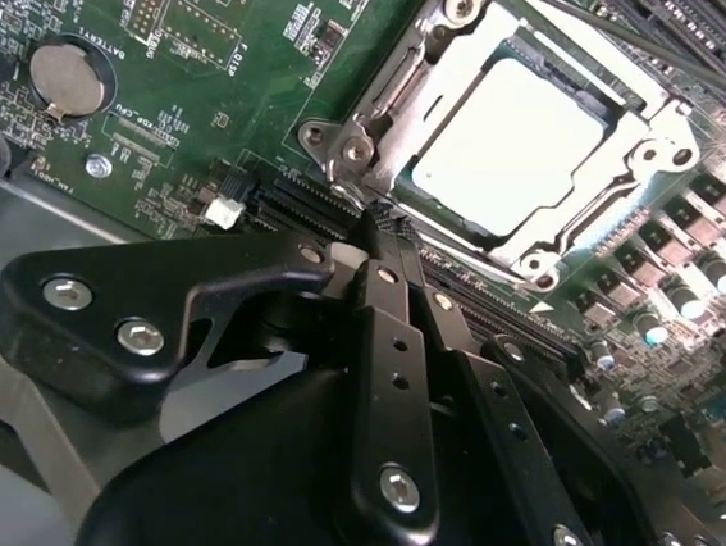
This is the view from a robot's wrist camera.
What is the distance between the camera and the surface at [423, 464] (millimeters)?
About 68 millimeters from the camera.
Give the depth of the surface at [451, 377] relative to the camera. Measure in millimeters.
Close to 99 millimeters.
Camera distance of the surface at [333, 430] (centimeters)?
Around 7.6 centimeters.
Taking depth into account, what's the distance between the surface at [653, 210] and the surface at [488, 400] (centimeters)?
11.1 centimeters or so.
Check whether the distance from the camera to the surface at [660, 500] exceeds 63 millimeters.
yes
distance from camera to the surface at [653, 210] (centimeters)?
I'd estimate 16.3 centimeters.
